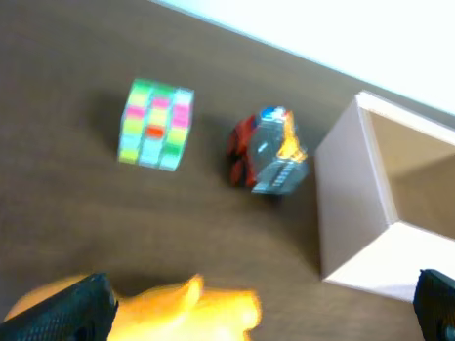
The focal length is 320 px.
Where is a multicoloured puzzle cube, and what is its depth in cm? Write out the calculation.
Pixel: (159, 106)
Edge pixels: (122, 118), (189, 131)
Size in the image = √((189 - 122)² + (131 - 118)²) = 68 px
Physical size ≈ 5.6 cm
Distance = focal length × physical size / size in the image = 320 × 5.6 / 68 = 26.4 cm
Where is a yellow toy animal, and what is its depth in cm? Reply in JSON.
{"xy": [183, 317], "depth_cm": 17.2}
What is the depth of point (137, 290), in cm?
23.7
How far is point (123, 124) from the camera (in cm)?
27.1
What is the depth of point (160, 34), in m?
0.474
